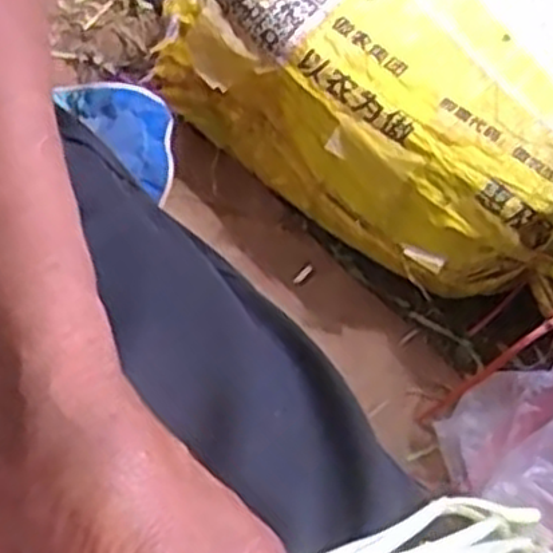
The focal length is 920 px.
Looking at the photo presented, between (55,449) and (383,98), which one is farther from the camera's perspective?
(383,98)

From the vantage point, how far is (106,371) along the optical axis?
0.945 ft

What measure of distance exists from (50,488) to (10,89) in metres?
0.134

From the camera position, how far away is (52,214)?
30.5cm

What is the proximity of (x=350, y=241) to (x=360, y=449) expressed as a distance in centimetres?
45.3

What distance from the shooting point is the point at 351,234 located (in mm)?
782

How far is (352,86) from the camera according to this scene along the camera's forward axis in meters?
0.705

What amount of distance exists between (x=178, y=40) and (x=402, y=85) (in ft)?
0.635

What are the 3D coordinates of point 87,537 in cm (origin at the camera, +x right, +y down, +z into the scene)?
(-5.1, 7.1, 26.0)

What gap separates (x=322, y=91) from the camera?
711 mm

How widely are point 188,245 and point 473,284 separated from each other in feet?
1.342

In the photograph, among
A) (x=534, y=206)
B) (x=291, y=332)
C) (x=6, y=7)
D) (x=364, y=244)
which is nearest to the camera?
(x=6, y=7)

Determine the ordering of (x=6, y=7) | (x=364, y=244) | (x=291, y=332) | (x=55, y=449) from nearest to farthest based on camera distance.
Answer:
(x=55, y=449) < (x=6, y=7) < (x=291, y=332) < (x=364, y=244)

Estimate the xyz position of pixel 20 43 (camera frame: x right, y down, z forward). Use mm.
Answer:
(-91, -83, 324)

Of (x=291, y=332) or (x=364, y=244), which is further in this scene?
(x=364, y=244)

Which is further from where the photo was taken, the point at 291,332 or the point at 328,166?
the point at 328,166

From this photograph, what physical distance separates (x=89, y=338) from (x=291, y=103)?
0.480 m

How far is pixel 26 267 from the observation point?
0.959ft

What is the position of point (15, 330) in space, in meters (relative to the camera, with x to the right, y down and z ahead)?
(-0.079, 0.016, 0.284)

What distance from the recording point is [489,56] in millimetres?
734

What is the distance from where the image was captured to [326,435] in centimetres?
36.9

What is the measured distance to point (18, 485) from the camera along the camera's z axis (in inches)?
10.78

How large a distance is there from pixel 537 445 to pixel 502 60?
30.5 cm
